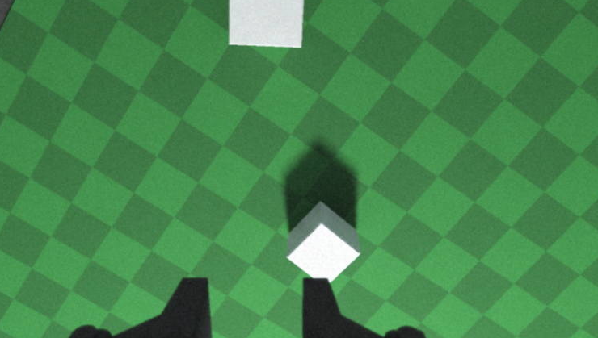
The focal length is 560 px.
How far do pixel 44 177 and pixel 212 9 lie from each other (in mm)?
202

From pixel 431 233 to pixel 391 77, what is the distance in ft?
0.457

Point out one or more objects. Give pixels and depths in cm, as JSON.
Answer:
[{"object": "cube", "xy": [266, 11], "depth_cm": 37.1}]

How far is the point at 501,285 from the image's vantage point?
1.628ft

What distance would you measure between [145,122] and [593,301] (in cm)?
41.5

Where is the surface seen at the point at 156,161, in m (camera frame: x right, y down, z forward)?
(-0.117, -0.006, 0.461)

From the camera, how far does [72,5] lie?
41.8 centimetres

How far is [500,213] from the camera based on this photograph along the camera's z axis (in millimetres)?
472

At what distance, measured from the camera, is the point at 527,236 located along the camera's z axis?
47.9 cm

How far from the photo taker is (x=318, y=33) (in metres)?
0.423

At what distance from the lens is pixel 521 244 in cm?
48.2

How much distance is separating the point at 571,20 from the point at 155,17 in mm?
307

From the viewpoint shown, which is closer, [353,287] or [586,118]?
[586,118]

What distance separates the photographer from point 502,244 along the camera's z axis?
48.2 cm

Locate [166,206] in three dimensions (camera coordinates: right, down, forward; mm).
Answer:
(-113, 32, 475)

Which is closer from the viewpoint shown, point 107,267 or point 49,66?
point 49,66

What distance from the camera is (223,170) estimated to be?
46.3 cm
